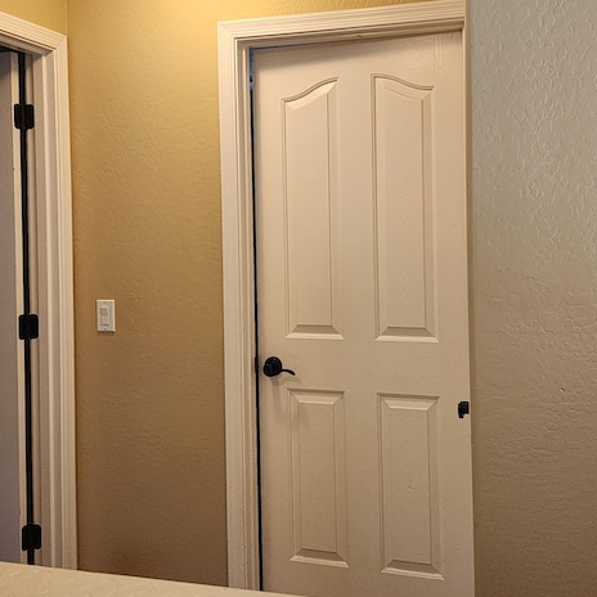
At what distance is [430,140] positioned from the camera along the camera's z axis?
9.31ft

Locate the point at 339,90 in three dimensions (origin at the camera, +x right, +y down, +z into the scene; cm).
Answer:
(14, -70, 292)

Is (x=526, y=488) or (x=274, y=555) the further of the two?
(x=274, y=555)

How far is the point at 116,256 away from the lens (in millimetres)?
3109

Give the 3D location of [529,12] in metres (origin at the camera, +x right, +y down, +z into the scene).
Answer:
(0.47, -0.58, 1.76)

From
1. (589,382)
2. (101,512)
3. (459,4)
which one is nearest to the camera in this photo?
(589,382)

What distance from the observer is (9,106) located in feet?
10.1

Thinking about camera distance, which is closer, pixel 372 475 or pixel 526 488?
pixel 526 488

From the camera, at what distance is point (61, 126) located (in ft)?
10.0

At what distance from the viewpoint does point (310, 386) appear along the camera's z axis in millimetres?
3009

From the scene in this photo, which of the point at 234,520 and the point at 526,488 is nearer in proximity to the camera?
the point at 526,488

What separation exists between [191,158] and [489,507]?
1.65 metres

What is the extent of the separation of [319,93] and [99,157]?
82 cm

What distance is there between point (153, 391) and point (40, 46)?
49.7 inches

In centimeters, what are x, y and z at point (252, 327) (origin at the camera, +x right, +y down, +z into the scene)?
(-16, 10, 302)

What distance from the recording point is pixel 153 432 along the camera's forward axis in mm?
3105

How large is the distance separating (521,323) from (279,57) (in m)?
1.55

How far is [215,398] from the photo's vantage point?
3.02 m

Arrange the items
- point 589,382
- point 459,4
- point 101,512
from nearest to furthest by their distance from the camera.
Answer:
point 589,382, point 459,4, point 101,512

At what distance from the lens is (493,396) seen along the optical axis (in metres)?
1.85

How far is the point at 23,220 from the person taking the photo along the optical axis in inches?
123

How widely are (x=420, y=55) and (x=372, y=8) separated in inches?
8.7

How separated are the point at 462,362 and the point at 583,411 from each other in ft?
3.41
